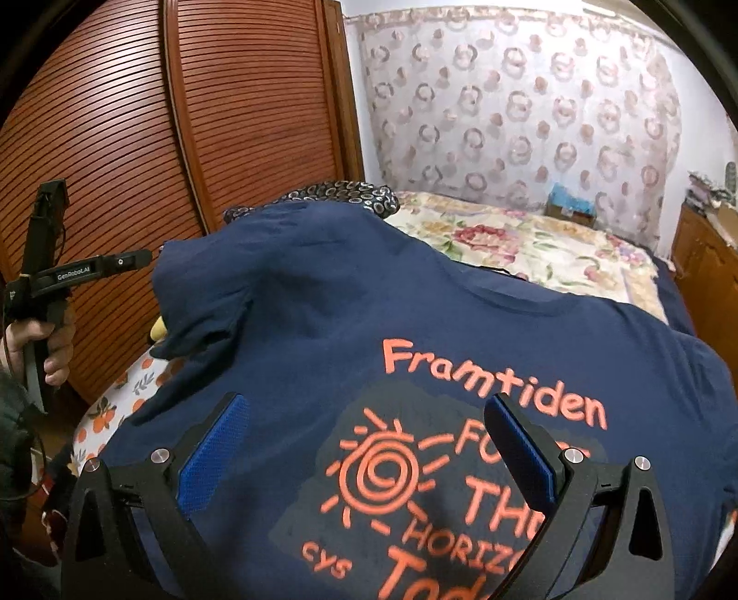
**Question:** Give the depth of the surface at (229, 327) relative to the camera.
**Answer:** 25.5 centimeters

**Question:** Give the depth of the bed located at (530, 244) relative to the camera.
**Answer:** 81.8 centimeters

**Question:** Give the depth of the surface at (197, 312) relative to the camera.
**Answer:** 24.4 centimeters

**Question:** Give the depth of the surface at (368, 551) relative to the camera.
**Answer:** 11.8 centimeters

**Question:** Give the depth of the surface at (190, 300) relative to the camera.
**Answer:** 24.5 centimeters

**Question:** Give the depth of the surface at (413, 312) relative to the camera.
**Answer:** 25.4 centimeters

**Question:** Depth of the surface at (550, 131) from the viewer?
**Answer:** 112.4 centimeters

**Question:** How distant is the bed located at (530, 244) from the surface at (413, 312)?
**Answer:** 79.0 centimeters

